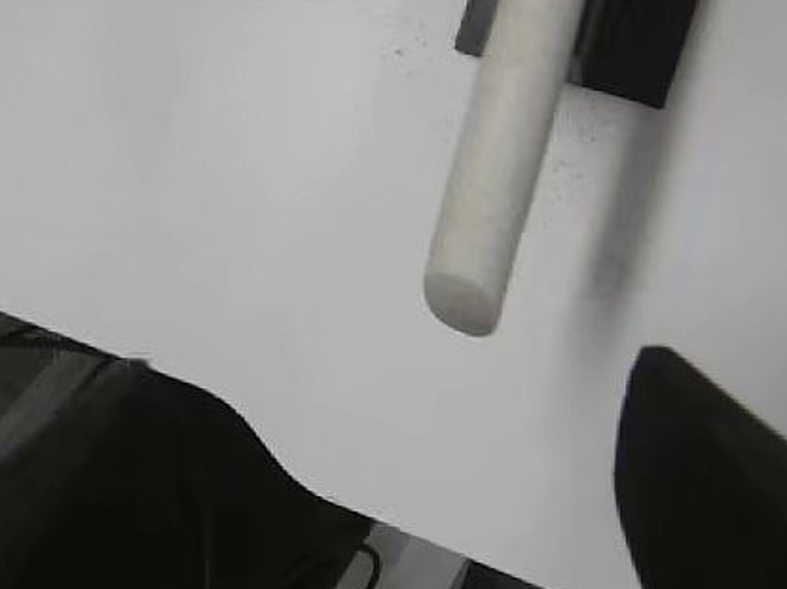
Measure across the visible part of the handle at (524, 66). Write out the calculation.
Physical span ≈ 1.9 cm
Opposite edges: (481, 55), (564, 78)
Span in pixels = √((564 − 481)² + (78 − 55)²) = 86 px
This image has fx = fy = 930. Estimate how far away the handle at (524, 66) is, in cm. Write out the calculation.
Distance from the camera = focal length × physical span ÷ span in pixels = 930 × 1.9 ÷ 86 = 20.5 cm
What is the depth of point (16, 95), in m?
0.385
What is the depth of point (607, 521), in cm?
35.4
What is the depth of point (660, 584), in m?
0.107
